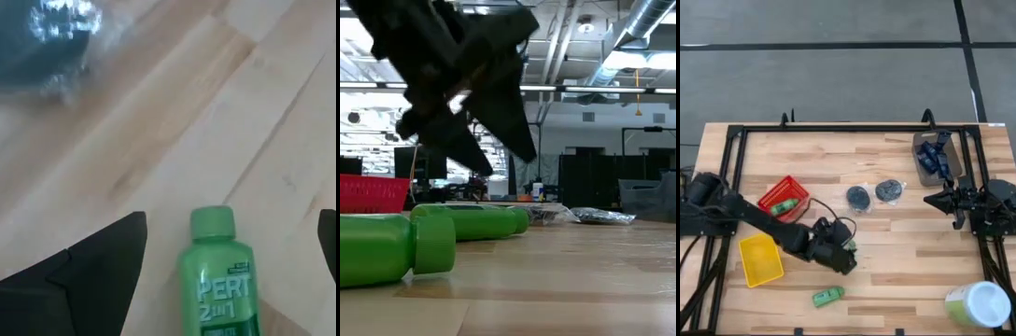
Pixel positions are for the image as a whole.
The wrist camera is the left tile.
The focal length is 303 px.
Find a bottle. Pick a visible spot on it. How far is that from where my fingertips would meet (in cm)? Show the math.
Where the fingertips would meet: at (237, 223), depth ≈ 11.0 cm
Bottle: at (214, 279), depth ≈ 14.2 cm
Forward = object depth - fingertip depth = 14.2 - 11.0 = 3.2 cm
Right of the fingertips ≈ -0.7 cm
Down from the fingertips ≈ 3.2 cm
Distance = sqrt(forward^2 + right^2 + down^2) = sqrt(3.2^2 + (-0.7)^2 + 3.2^2) = 4.6 cm
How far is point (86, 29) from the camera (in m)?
0.21
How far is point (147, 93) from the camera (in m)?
0.20
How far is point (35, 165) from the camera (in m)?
0.17
